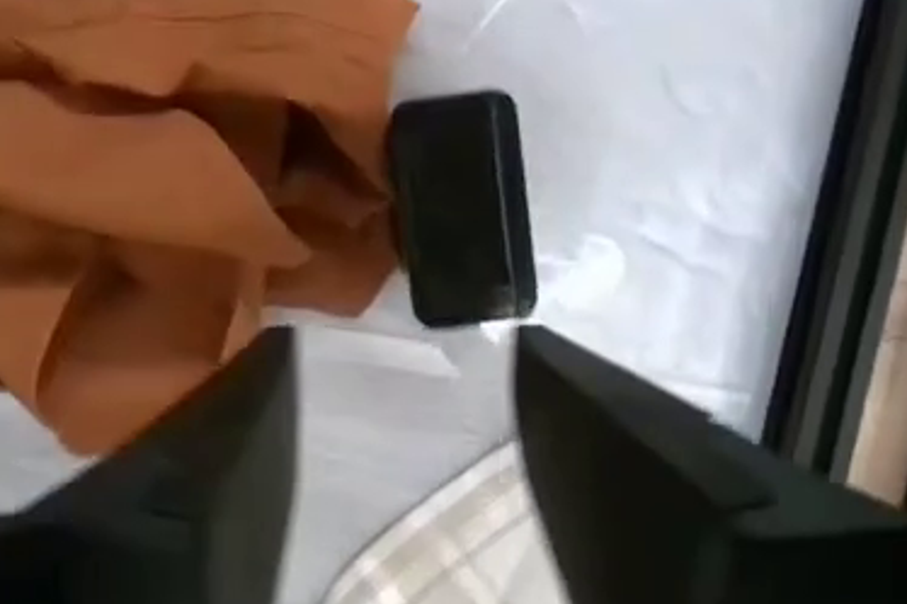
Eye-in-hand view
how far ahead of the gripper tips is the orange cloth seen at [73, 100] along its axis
~13.0 centimeters
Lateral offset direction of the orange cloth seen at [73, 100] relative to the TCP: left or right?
left
